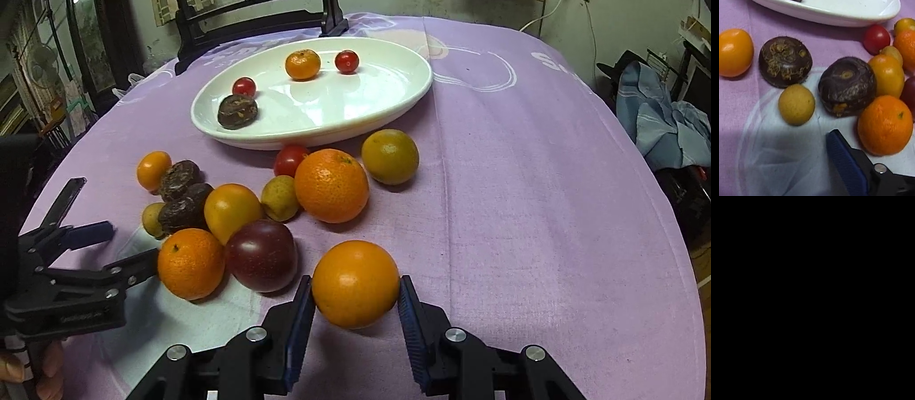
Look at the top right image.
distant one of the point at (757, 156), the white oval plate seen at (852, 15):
The white oval plate seen at (852, 15).
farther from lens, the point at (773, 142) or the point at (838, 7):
The point at (838, 7).
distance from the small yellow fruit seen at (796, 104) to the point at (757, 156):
4.2 cm.
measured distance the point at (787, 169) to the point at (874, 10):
22.7 cm.
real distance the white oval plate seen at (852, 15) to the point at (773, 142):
12.5 cm.
